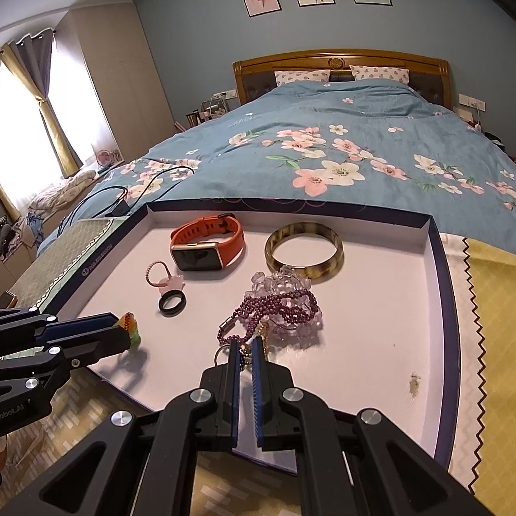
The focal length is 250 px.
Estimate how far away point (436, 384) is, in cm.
9.8
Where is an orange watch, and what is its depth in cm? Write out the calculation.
Pixel: (201, 255)
Opposite edges: (170, 251), (243, 237)
Apparent size = sqrt((243 - 170)^2 + (251 - 237)^2) = 74 px
Physical size ≈ 6.1 cm
Distance = focal length * physical size / apparent size = 250 * 6.1 / 74 = 20.6 cm
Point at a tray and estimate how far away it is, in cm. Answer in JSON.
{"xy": [384, 349], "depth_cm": 12.8}
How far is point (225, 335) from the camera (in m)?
0.162
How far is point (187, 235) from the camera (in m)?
0.237
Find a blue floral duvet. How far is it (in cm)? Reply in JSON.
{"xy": [364, 142], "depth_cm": 58.6}
